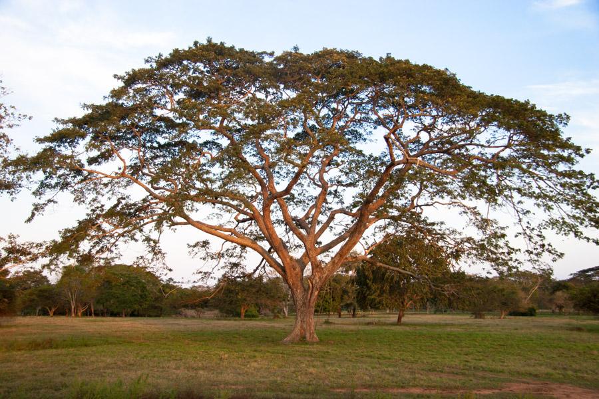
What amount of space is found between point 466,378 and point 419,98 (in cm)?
835

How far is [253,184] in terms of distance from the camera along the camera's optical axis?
1884cm

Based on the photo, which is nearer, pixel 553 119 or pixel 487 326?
pixel 553 119

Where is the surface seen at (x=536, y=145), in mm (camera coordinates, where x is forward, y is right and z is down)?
(13750, 6935, -1566)

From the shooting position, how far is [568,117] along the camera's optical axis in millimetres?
13250

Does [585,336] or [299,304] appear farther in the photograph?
[585,336]

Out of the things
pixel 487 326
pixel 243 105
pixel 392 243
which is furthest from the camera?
pixel 487 326

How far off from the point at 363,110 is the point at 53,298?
59.7 m

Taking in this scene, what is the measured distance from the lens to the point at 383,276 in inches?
1011

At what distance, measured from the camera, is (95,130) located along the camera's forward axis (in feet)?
51.6

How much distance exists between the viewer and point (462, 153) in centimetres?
1549

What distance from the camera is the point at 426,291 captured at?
21078mm

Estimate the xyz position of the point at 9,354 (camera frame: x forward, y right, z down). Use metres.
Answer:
(14.83, -9.14, 4.88)

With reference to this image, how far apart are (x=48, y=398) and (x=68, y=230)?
988 cm

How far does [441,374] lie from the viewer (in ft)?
35.1

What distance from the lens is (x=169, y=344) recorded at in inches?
726

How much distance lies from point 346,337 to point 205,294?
6.70 metres

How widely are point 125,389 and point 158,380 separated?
6.25ft

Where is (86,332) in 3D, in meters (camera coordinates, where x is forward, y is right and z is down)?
(26.97, -12.23, 7.61)

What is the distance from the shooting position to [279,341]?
19406 millimetres

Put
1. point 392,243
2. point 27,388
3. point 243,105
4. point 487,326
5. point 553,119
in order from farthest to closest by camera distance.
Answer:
1. point 487,326
2. point 392,243
3. point 243,105
4. point 553,119
5. point 27,388

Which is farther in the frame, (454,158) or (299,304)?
(299,304)

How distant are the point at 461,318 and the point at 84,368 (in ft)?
146
